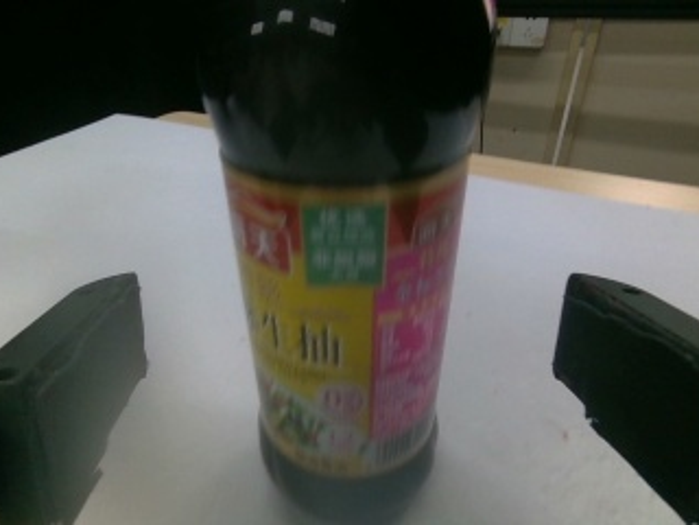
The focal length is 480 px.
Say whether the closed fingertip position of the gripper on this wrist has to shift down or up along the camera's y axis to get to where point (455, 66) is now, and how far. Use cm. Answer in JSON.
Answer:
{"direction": "up", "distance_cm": 4.3}

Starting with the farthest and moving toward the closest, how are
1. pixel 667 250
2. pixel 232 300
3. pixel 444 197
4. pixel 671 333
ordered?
pixel 667 250
pixel 232 300
pixel 444 197
pixel 671 333

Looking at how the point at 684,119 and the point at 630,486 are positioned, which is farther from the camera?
the point at 684,119

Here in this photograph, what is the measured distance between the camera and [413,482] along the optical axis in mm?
162

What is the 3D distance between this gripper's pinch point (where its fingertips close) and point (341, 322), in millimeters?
8

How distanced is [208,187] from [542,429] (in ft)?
1.043

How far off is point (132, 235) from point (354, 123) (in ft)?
0.988

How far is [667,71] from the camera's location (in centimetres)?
126.9

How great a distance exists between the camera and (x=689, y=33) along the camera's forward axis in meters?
1.217

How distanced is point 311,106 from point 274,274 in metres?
0.041

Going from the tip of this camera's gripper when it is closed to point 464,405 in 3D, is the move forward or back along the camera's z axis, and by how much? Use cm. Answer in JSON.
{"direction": "forward", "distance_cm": 10.0}

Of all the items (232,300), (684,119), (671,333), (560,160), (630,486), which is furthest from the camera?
(560,160)

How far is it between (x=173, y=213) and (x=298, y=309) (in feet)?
0.952

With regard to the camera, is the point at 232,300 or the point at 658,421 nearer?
the point at 658,421

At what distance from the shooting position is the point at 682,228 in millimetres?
342

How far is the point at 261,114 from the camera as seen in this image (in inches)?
3.52

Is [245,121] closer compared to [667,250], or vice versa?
[245,121]

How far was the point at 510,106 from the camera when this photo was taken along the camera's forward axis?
1.459 meters

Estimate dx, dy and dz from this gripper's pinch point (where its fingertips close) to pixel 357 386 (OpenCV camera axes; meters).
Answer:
(0.003, 0.026, 0.014)

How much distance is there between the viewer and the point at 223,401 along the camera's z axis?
0.699ft

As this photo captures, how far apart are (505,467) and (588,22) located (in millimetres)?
1407

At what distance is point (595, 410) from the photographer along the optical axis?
8.8 cm

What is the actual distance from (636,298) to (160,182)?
40.8 cm

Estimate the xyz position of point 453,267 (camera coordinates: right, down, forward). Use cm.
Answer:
(2.6, 0.1, 12.5)

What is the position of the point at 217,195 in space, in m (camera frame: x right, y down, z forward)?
(-0.112, -0.056, 0.392)

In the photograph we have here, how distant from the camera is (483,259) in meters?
0.310

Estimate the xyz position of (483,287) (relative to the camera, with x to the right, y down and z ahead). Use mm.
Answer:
(77, 15, 285)
